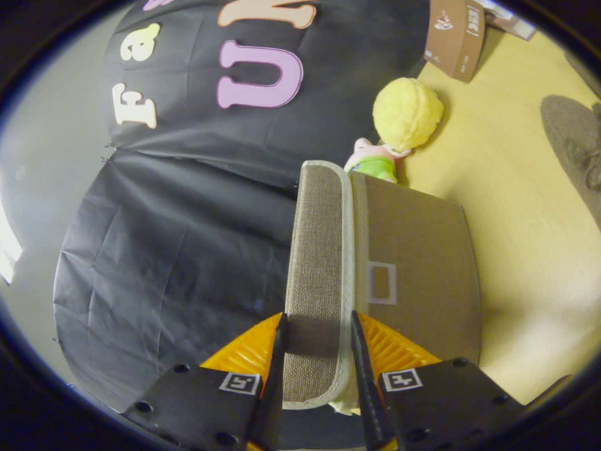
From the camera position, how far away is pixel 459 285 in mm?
180

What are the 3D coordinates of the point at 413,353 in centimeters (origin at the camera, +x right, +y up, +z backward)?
(5.2, -7.0, -8.0)

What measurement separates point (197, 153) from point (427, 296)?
1002 millimetres

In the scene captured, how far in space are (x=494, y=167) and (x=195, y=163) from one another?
1028mm

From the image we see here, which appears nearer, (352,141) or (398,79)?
(398,79)

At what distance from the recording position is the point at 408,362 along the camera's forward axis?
0.074 metres

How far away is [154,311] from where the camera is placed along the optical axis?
65.4 centimetres

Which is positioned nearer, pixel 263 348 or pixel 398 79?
pixel 263 348

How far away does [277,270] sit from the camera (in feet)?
2.598

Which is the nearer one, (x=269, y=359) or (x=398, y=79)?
(x=269, y=359)

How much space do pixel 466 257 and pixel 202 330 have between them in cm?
80.0

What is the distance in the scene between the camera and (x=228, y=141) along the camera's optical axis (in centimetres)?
84.7

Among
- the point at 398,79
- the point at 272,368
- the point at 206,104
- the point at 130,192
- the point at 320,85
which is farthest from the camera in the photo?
the point at 130,192

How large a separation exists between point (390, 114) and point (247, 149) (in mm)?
652

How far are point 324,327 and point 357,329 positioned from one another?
2.5 centimetres

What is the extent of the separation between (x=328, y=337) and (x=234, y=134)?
90.3 cm

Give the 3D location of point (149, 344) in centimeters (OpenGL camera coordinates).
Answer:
(-58.8, -50.8, -58.7)

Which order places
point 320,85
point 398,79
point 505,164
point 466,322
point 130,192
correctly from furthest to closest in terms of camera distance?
point 130,192
point 320,85
point 398,79
point 505,164
point 466,322

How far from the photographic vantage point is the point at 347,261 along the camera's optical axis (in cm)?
15.2

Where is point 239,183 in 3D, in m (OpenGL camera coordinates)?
(-0.254, 0.196, -0.886)

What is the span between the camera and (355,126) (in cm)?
69.4

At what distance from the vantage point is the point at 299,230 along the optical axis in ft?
0.537

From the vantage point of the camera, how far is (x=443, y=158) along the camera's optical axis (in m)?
0.314
